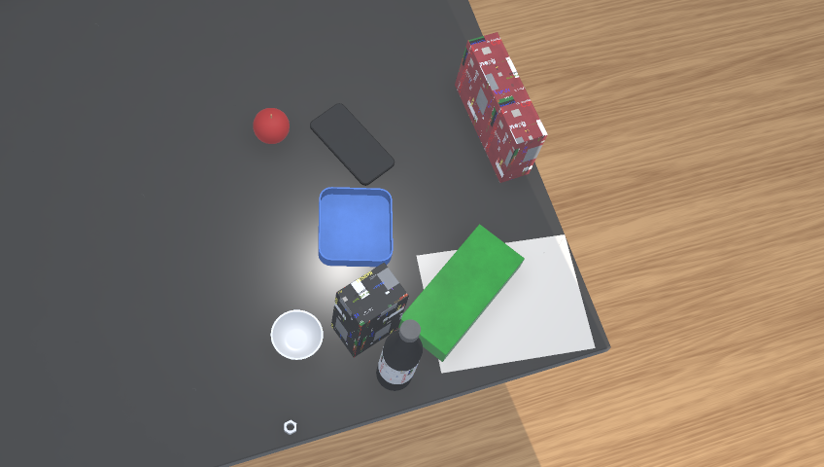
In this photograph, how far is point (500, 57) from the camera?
6.205 ft

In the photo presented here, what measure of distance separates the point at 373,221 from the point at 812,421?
1.272 meters

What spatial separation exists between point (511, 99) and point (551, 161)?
89.4 centimetres

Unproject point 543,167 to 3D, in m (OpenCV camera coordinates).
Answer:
(0.328, -0.163, 2.725)

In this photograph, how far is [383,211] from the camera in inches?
75.33

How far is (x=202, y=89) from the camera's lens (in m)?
1.970

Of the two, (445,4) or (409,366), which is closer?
(409,366)

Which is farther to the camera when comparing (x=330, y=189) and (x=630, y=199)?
(x=630, y=199)

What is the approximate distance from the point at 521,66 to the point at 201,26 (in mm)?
1056

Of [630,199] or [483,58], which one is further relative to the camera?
[630,199]

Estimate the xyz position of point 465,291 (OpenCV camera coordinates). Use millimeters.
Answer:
(90, 97, 1830)

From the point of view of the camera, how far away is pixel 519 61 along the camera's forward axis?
284.0 centimetres

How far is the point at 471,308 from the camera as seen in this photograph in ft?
5.969

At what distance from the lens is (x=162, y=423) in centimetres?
172.7

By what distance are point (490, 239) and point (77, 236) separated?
2.282 ft

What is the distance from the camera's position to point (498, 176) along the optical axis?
1960 millimetres

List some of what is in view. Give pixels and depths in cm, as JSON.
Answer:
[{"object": "box", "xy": [368, 309], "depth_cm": 166.8}]

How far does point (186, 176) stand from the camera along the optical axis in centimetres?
189.9
